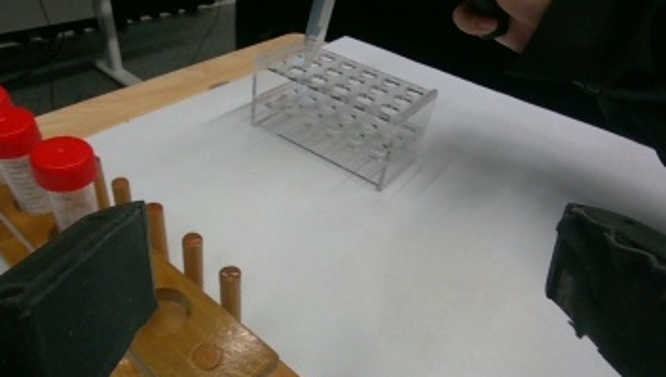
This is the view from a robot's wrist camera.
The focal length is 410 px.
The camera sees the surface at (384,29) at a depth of 119.6 centimeters.
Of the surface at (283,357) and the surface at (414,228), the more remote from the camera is the surface at (414,228).
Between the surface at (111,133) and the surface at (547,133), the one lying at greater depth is the surface at (547,133).
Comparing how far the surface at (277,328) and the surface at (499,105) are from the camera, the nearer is the surface at (277,328).
